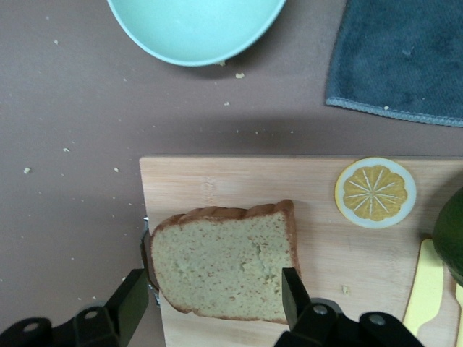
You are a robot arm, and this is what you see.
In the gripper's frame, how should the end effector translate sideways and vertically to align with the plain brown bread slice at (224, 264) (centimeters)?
right by 0.4 centimeters, down by 3.4 centimeters
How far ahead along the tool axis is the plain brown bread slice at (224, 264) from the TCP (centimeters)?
9.0 centimeters
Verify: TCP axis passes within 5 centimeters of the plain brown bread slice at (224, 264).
yes
